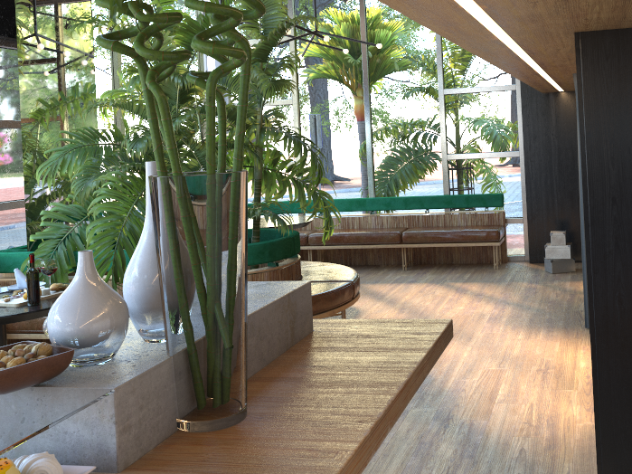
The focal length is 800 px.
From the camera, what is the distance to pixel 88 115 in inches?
299

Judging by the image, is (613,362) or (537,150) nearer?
(613,362)

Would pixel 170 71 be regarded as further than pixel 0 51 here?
No

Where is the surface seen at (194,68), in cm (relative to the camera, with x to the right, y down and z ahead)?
(-156, -216, 1037)

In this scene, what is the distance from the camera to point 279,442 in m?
1.62

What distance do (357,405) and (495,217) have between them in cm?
810

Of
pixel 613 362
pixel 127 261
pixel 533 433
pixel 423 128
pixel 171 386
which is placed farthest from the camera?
pixel 423 128

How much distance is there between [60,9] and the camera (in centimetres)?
718

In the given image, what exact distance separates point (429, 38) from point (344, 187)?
7.23ft

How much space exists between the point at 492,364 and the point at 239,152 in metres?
4.29

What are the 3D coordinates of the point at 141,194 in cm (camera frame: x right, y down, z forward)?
(-137, -35, 656)

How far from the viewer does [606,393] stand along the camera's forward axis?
11.3ft

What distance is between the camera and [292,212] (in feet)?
34.3

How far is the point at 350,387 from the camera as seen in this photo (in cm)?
192

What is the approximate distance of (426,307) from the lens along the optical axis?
7.58 m

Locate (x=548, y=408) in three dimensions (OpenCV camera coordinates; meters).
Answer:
(1.35, 0.99, 4.68)

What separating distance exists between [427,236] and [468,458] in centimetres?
545

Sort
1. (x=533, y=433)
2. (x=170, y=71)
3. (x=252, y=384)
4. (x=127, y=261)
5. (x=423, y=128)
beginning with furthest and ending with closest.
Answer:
(x=423, y=128) → (x=127, y=261) → (x=533, y=433) → (x=252, y=384) → (x=170, y=71)

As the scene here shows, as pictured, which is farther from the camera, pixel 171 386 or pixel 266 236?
pixel 266 236

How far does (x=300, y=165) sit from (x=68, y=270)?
1.95 m

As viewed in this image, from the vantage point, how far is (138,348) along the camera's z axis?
71.5 inches

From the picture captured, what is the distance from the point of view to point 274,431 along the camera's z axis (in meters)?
1.68

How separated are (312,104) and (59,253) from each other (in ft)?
15.3
